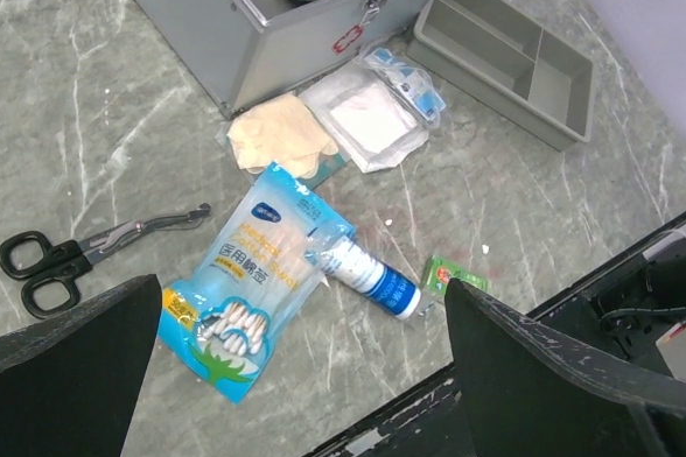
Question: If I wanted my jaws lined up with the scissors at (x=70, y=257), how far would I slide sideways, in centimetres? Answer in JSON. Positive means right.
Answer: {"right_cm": -16.9}

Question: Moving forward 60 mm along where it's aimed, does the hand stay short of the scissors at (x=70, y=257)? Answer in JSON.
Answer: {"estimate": true}

